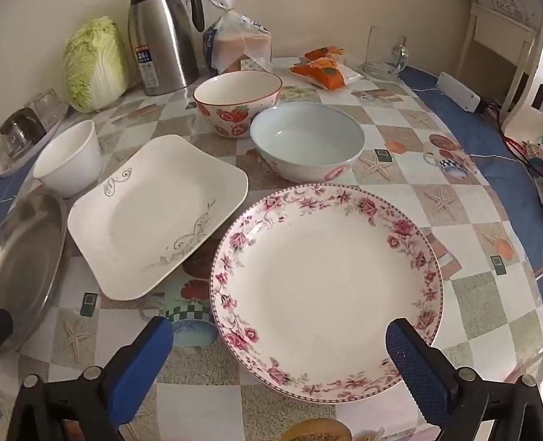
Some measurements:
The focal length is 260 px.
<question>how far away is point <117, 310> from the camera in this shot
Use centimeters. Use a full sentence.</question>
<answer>From the lens, point <117, 310> is about 18.9 cm away.</answer>
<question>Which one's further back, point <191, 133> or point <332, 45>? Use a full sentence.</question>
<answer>Ranking point <191, 133> and point <332, 45> by depth, the farther comes out as point <332, 45>.</answer>
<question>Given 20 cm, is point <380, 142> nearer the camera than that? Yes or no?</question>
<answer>No</answer>
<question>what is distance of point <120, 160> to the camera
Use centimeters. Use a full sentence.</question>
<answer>The camera sees point <120, 160> at a depth of 31.9 cm.</answer>
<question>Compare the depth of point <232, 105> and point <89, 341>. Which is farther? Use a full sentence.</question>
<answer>Depth comparison of point <232, 105> and point <89, 341>: the farther is point <232, 105>.</answer>
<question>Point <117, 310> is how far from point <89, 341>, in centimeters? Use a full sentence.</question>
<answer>From point <89, 341> to point <117, 310> it is 4.4 cm.</answer>
